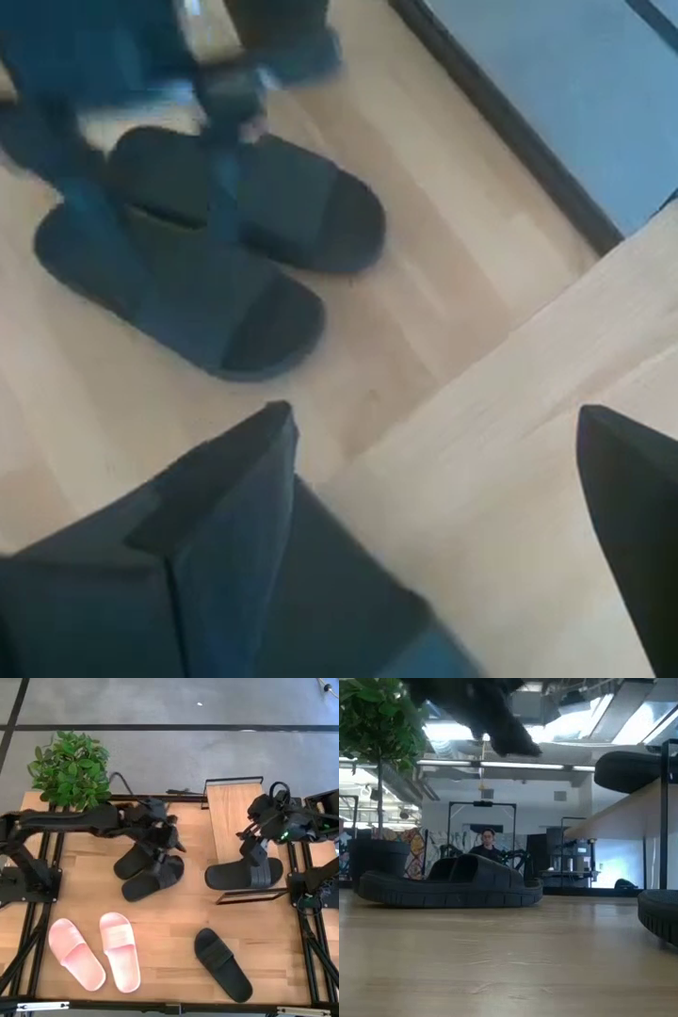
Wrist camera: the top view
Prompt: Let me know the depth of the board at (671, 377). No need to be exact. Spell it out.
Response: thirty-five centimetres

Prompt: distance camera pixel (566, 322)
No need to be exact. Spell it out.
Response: thirty-six centimetres

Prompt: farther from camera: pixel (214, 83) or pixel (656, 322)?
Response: pixel (656, 322)

